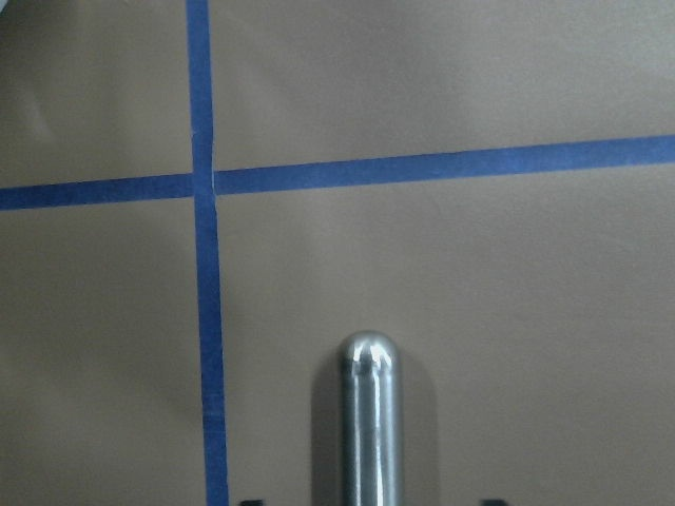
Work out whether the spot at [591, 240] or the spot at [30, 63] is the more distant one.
The spot at [30, 63].
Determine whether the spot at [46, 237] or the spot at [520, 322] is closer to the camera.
The spot at [520, 322].
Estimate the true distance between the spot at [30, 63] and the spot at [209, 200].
10.5 cm.
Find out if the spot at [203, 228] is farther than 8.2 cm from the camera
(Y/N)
Y.
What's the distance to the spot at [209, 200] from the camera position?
20.1 cm.
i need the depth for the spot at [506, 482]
17.9 cm.
